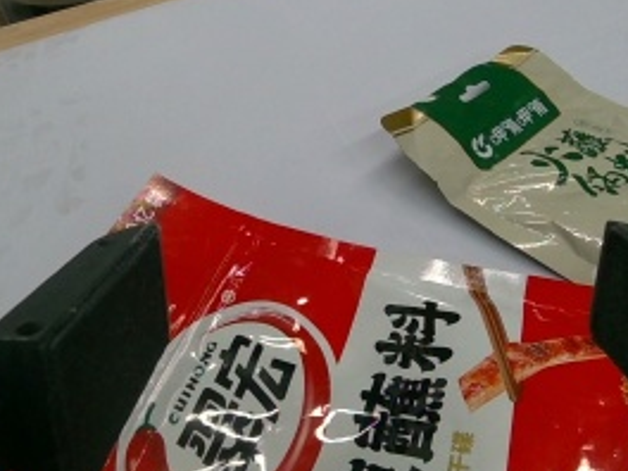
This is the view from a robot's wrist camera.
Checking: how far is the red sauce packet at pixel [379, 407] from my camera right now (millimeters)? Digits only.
167

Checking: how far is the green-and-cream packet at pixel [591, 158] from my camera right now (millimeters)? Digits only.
231

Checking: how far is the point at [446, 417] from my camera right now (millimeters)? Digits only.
157

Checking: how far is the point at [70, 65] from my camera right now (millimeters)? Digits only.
333

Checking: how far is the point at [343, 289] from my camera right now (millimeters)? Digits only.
199

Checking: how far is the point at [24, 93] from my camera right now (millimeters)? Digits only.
314

